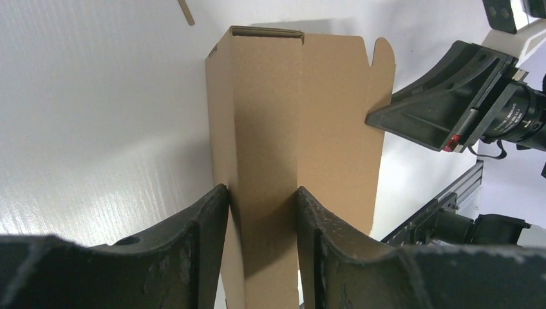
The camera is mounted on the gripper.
How far off is the point at column 452, row 159 from the point at column 29, row 185 in cm? No need to be exact. Say it as you would aloud. Sixty-nine centimetres.
What is the distance between the camera and the point at column 452, row 159 in cm? No need to be exact. Say it as you would aloud. Sixty centimetres.
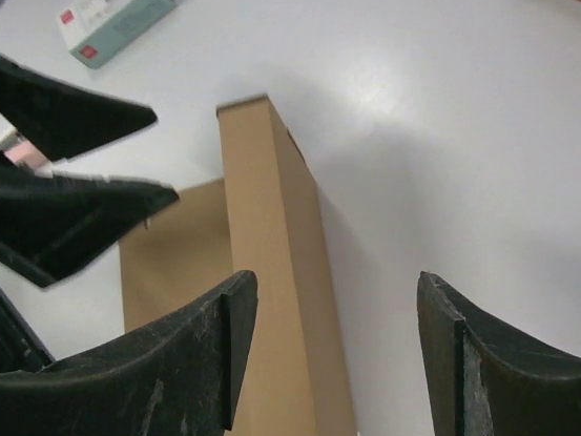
How far off is the point at column 578, row 166 from the point at column 418, row 389 in cm? No need to be exact. Say it as you would aloud. Nineteen centimetres.
What is the distance between the camera and the point at column 418, row 389 in cm? No need to be exact. Say it as you would aloud. Thirty-one centimetres.
